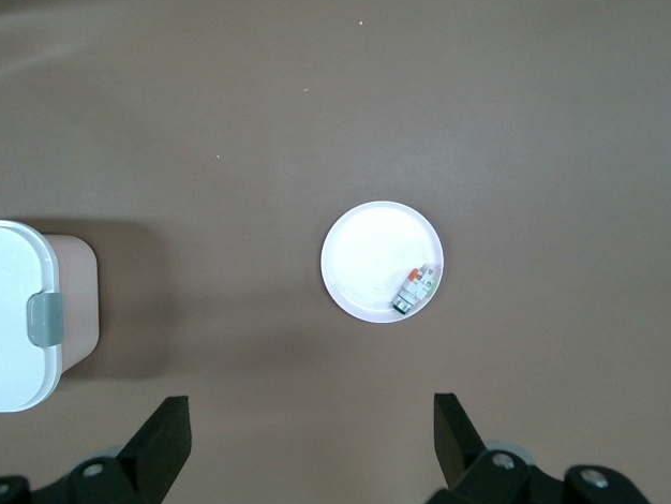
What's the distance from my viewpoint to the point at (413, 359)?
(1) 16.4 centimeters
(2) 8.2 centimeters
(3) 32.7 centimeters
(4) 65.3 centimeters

4

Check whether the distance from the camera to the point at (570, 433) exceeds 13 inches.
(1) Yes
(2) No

1

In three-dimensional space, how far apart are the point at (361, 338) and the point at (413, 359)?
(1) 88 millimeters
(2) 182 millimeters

1

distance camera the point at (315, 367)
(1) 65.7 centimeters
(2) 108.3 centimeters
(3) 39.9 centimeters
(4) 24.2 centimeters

1

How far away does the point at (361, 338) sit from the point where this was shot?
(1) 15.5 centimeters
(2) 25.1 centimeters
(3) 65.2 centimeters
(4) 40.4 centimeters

3

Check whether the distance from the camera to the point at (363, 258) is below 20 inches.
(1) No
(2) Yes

1

